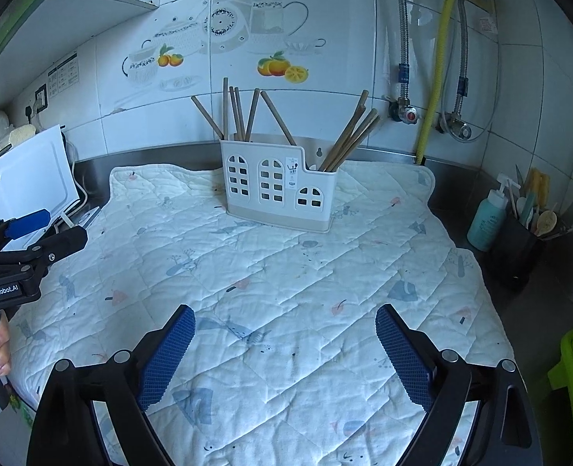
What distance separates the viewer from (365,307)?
270 millimetres

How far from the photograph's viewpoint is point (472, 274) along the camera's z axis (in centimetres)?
29.6

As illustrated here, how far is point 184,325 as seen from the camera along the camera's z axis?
97mm

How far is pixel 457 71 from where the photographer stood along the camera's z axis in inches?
12.25

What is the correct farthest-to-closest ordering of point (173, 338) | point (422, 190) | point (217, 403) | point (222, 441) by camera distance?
point (422, 190)
point (217, 403)
point (222, 441)
point (173, 338)

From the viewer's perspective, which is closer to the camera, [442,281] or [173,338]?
[173,338]

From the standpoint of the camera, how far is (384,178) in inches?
18.41

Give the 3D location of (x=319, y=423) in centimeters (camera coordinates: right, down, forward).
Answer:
(3.0, 16.6, 16.0)

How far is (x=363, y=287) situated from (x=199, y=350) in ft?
0.694

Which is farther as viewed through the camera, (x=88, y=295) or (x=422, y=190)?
(x=422, y=190)

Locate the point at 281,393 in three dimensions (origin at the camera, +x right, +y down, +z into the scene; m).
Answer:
(-0.004, 0.148, 0.186)

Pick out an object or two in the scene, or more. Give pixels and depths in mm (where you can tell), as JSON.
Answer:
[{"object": "black utensil pot", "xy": [517, 249]}, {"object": "teal bottle", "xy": [486, 222], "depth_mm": 348}, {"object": "tiled wall", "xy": [433, 73], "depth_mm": 353}]

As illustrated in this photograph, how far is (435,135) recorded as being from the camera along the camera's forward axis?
1.407ft

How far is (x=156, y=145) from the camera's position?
0.490m

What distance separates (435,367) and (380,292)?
0.241 m

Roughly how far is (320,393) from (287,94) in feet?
1.594

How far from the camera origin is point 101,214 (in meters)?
0.446

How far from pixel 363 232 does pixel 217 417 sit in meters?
0.348
